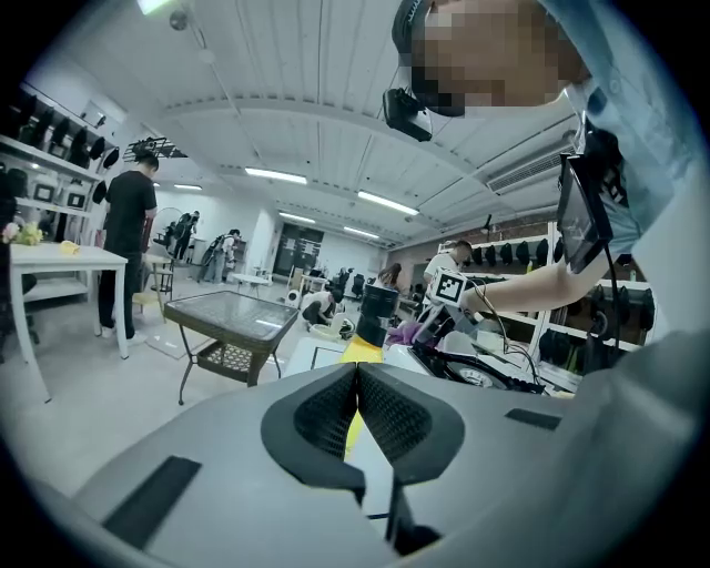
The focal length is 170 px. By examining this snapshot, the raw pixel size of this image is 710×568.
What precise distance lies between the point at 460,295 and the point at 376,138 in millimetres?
2591

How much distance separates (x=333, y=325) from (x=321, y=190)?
3.29m

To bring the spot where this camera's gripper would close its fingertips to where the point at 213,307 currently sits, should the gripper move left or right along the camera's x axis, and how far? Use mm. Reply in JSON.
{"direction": "left", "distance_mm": 786}

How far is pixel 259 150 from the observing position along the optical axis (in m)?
2.46

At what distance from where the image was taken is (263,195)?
428.6cm

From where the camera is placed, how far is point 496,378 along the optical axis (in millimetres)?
245

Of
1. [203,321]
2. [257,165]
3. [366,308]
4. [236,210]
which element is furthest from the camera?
[236,210]

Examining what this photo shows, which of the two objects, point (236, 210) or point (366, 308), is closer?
point (366, 308)

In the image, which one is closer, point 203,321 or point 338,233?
point 203,321

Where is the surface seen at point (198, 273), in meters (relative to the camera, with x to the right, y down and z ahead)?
(-4.163, -0.248, 3.526)

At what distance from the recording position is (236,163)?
2929mm

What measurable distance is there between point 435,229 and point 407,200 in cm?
117.6

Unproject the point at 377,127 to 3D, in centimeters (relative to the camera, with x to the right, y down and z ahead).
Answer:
(28.4, -186.3, 156.5)

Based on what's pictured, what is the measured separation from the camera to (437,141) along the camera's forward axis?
5.433ft

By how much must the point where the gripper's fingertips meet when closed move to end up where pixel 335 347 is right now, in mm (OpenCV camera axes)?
(-60, 132, 348)

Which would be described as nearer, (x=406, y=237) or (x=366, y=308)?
(x=366, y=308)

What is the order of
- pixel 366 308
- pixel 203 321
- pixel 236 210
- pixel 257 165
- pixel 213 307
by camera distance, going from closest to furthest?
pixel 366 308 → pixel 203 321 → pixel 213 307 → pixel 257 165 → pixel 236 210

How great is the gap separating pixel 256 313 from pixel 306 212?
4808mm

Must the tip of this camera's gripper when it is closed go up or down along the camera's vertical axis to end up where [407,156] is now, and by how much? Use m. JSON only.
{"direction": "up", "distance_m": 1.969}

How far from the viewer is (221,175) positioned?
3152mm

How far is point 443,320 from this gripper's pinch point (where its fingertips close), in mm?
308

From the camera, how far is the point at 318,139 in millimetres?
2110

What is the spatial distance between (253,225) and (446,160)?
481.6 centimetres

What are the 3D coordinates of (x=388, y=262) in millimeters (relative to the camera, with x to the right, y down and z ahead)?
(1184, -695, 5604)

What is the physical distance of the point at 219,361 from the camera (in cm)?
78.8

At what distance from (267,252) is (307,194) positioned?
2.26 m

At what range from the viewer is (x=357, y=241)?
17.141 feet
